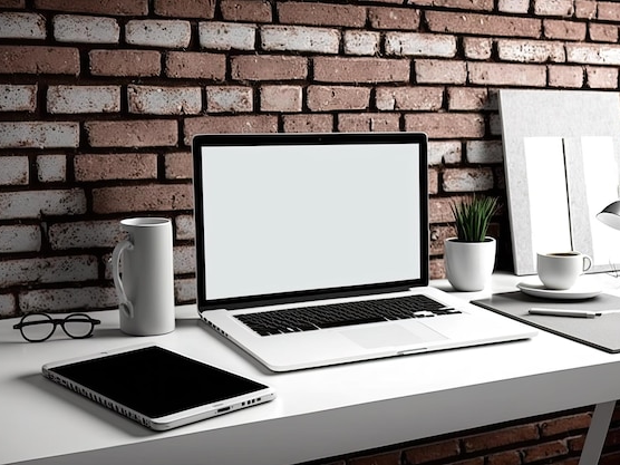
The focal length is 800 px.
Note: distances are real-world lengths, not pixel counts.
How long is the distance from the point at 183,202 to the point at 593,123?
3.73 feet

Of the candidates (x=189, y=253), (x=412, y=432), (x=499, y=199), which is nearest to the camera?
(x=412, y=432)

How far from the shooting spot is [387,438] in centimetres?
116

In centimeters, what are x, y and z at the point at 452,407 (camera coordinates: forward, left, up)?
(120, -21, -26)

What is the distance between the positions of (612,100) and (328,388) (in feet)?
4.66

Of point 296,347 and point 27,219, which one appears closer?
point 296,347

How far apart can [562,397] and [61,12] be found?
1.21 metres

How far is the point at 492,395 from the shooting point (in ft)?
4.01

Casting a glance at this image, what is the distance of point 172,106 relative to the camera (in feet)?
5.72

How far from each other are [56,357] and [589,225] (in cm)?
140

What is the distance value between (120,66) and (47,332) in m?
0.58

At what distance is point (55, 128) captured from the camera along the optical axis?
165cm

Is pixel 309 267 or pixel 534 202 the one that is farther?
pixel 534 202

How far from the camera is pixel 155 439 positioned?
101cm

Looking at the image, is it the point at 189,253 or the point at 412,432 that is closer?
the point at 412,432

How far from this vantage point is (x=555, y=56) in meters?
2.16

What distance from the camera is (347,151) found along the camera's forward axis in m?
1.71

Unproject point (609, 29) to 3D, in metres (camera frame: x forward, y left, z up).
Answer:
(2.23, -0.84, 0.57)

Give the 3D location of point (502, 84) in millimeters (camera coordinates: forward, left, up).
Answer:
(2092, -506, 390)

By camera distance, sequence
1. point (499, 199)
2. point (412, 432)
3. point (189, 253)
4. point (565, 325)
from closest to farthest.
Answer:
point (412, 432) → point (565, 325) → point (189, 253) → point (499, 199)

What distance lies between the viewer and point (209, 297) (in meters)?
1.58

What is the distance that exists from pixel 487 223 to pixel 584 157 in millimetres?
384

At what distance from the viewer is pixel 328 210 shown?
5.59 ft
